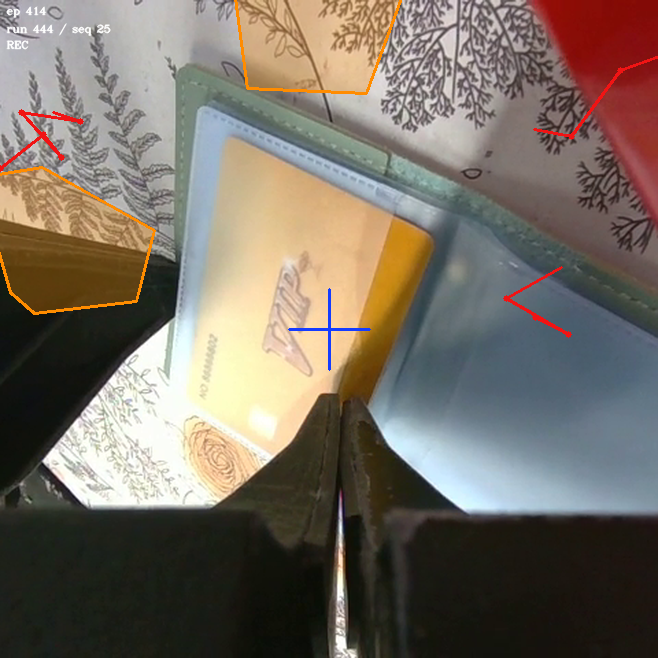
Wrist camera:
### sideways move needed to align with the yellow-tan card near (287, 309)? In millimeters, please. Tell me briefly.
About 14 mm to the left, I think.

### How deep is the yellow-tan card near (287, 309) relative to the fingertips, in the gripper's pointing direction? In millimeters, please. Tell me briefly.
18 mm or so.

